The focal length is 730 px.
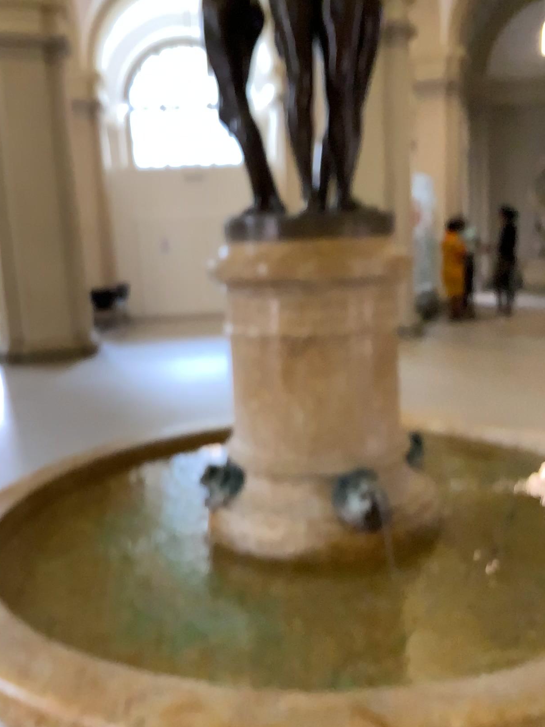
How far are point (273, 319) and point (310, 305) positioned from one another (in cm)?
9

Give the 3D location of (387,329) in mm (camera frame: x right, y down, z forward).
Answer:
(285, -84, 1812)

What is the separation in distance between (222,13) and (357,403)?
987 millimetres

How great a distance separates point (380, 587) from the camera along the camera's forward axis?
1732 mm

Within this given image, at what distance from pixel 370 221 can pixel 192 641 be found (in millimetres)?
1043

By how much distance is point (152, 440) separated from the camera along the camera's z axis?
274cm

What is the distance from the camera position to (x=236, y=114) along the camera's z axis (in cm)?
185

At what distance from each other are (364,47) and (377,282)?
2.05 feet

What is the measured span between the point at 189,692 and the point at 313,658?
407 millimetres

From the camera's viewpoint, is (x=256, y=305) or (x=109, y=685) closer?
(x=109, y=685)

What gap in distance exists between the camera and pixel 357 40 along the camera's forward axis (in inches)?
71.0

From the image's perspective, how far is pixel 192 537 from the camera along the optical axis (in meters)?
2.04

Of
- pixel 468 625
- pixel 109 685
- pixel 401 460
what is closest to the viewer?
pixel 109 685

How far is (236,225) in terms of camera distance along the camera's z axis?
1.81 metres

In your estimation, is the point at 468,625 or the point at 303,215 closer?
the point at 468,625

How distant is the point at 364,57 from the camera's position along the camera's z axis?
6.16 feet

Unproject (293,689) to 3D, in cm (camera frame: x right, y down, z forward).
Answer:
(4, 60, 136)

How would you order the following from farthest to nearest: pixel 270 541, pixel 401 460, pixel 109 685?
pixel 401 460, pixel 270 541, pixel 109 685

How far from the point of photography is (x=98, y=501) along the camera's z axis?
7.63 ft

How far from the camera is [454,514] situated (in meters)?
1.98

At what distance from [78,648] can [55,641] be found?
0.07 m

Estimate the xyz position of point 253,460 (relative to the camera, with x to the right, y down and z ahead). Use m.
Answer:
(-0.05, 0.24, 1.84)

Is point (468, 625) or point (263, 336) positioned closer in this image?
point (468, 625)
